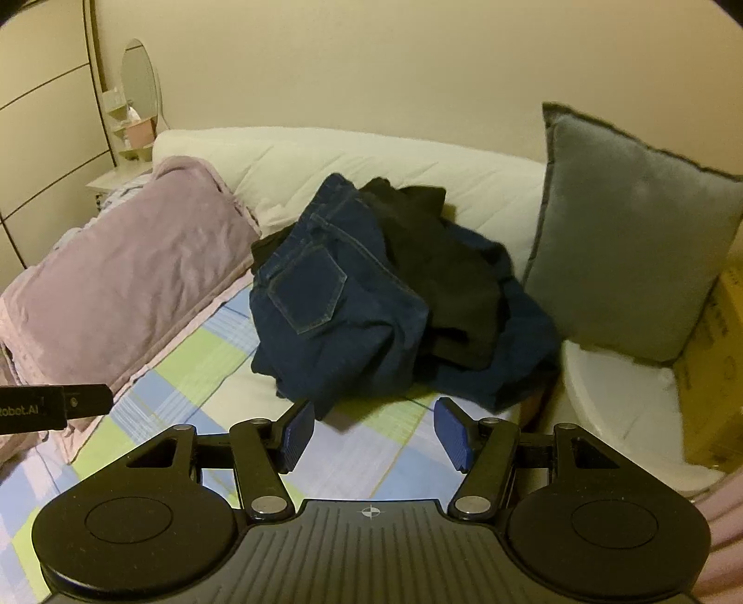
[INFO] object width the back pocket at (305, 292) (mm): 118
